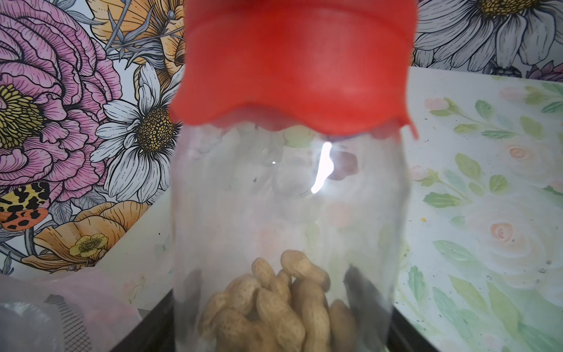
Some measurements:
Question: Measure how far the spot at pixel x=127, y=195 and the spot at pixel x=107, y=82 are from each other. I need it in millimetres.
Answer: 237mm

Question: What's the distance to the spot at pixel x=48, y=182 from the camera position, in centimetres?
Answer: 36.1cm

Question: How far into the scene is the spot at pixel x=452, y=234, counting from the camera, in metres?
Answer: 0.305m

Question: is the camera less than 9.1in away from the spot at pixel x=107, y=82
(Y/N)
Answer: N

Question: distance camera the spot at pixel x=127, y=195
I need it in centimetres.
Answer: 47.2cm

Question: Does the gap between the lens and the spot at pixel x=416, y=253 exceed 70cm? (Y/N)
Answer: N

